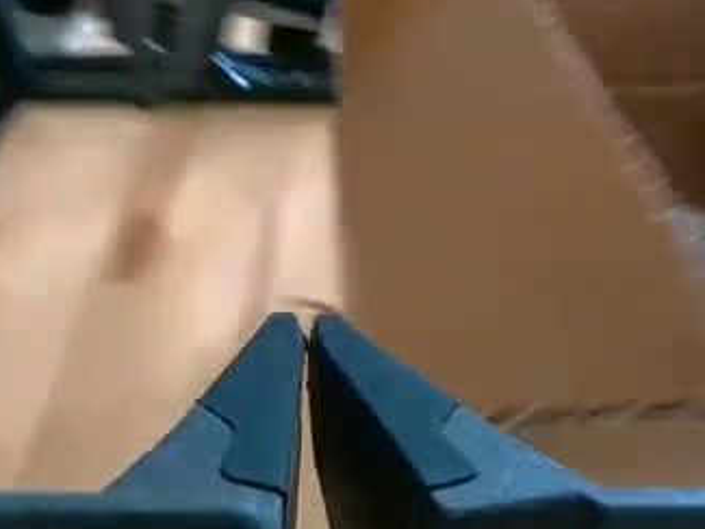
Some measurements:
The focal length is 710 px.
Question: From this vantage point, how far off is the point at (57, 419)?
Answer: Close to 397 millimeters.

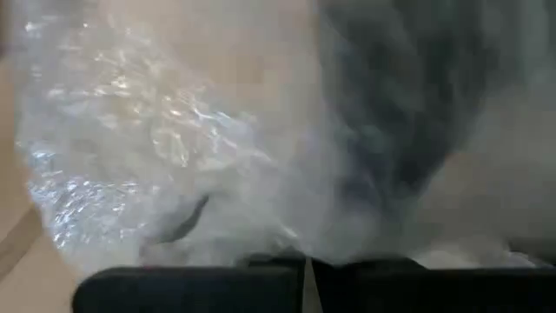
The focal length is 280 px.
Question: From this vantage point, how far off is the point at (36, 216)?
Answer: Close to 167 millimeters.

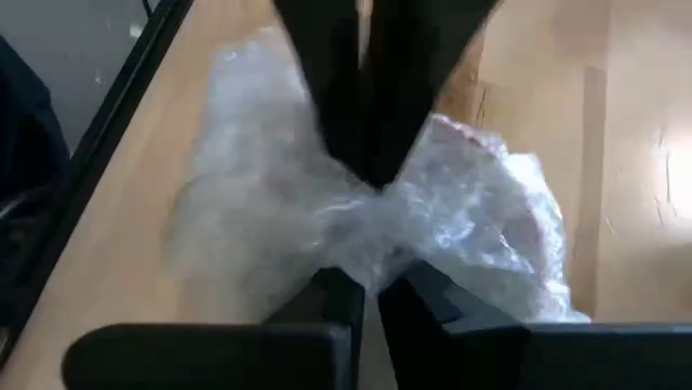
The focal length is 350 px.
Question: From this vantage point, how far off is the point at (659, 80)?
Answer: Close to 191 millimeters.

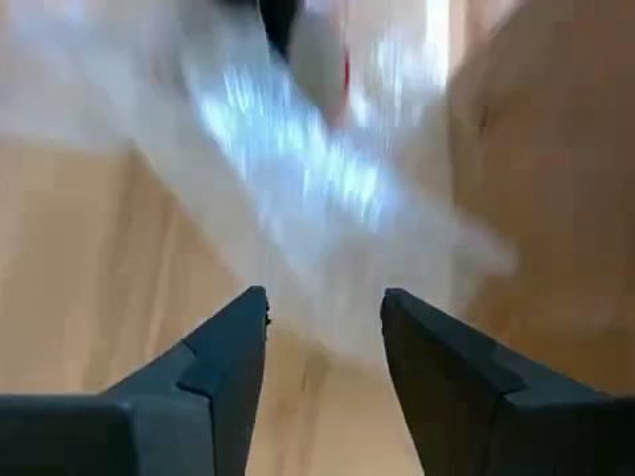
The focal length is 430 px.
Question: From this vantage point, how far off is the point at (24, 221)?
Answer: Close to 202 millimeters.

